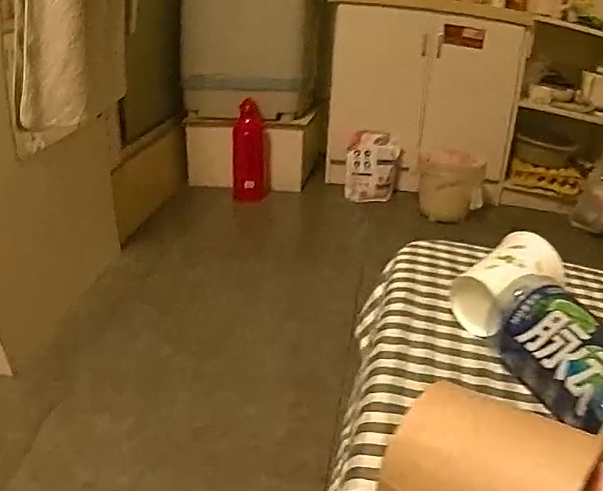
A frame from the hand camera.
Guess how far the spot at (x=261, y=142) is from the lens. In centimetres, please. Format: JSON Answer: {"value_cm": 194.1}
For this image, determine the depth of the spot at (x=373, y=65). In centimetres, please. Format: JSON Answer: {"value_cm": 192.3}
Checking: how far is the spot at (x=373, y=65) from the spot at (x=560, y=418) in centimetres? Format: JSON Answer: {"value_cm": 181.0}
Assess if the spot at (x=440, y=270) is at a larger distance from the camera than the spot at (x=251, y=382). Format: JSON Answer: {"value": false}
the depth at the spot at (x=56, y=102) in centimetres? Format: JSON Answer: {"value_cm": 112.6}
